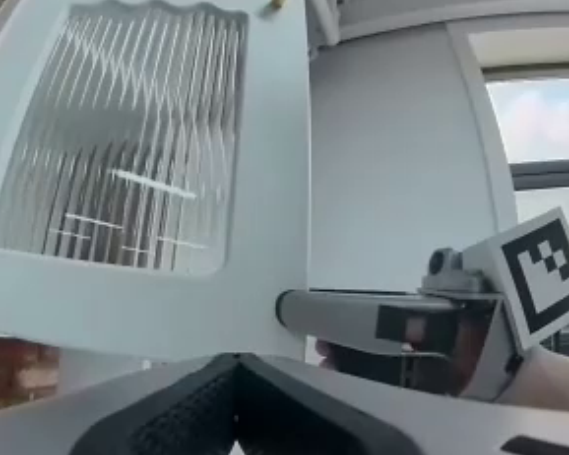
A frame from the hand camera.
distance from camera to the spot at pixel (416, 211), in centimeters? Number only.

126

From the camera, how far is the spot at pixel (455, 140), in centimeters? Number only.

127

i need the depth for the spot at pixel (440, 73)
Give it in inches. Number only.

53

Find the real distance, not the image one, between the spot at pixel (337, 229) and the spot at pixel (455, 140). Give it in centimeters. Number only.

68

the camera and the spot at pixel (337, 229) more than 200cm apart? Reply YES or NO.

NO

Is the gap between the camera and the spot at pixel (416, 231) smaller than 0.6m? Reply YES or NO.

NO

